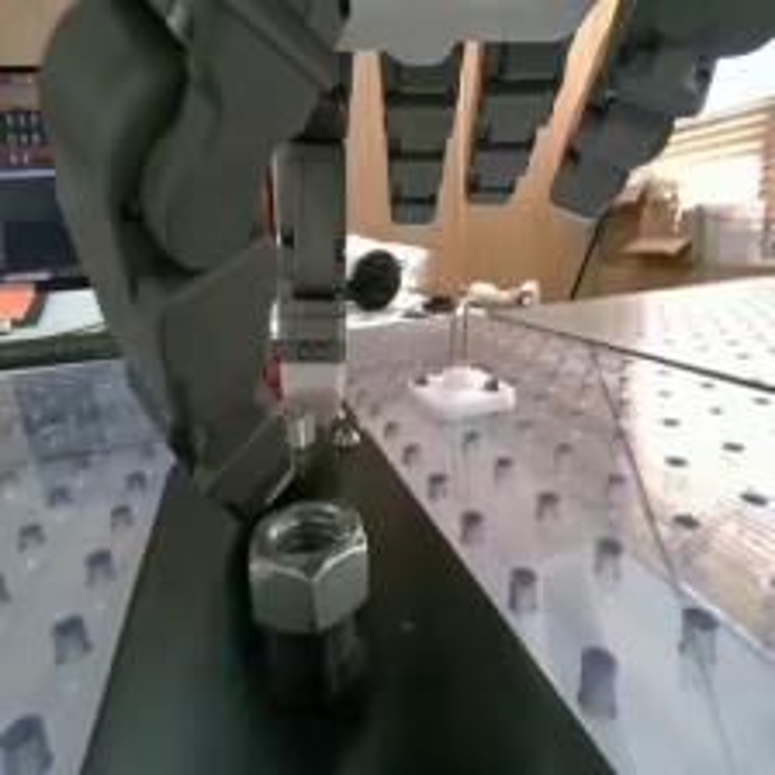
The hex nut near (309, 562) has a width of 0.7 inches.
